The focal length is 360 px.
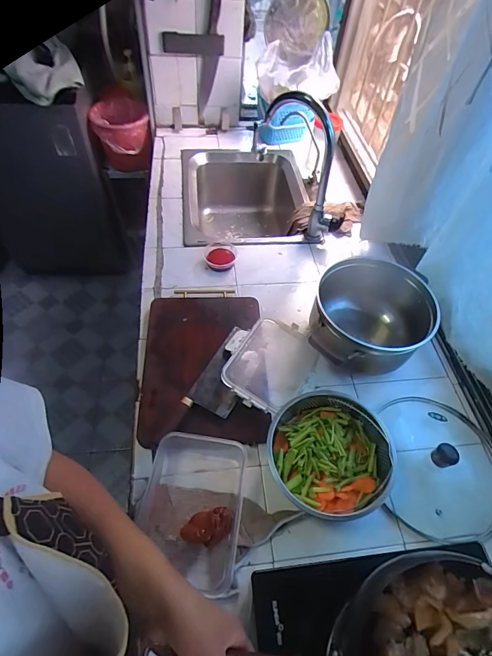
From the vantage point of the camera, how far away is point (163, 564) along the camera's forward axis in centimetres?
34.9

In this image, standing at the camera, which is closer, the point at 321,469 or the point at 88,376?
the point at 321,469

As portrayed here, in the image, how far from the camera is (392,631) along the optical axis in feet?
1.455

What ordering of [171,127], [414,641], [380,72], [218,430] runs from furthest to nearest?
[171,127], [380,72], [218,430], [414,641]

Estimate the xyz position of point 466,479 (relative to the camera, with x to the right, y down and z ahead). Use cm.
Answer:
(41.0, 28.3, 67.3)

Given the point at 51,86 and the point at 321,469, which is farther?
the point at 51,86

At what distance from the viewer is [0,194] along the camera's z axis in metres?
1.604

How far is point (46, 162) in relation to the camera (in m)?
1.405

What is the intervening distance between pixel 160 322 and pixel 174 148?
764mm

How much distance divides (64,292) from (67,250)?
0.198 metres

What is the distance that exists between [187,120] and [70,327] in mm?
973

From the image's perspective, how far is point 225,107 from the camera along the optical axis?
1.331 m

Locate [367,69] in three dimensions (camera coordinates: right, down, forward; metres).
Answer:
(0.407, -0.865, 1.206)

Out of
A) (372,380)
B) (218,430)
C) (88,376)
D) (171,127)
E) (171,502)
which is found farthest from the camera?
(88,376)

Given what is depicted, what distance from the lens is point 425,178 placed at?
31.14 inches

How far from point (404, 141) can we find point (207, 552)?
2.896ft

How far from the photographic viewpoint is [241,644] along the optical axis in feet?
1.124

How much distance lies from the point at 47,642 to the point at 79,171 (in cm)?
151.2

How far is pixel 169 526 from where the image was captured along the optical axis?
1.882ft

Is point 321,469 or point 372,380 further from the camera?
point 372,380

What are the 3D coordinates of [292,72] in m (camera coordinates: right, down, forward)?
(0.142, -0.790, 1.117)

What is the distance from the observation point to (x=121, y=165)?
1.362 m

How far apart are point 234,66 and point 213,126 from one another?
0.632 feet
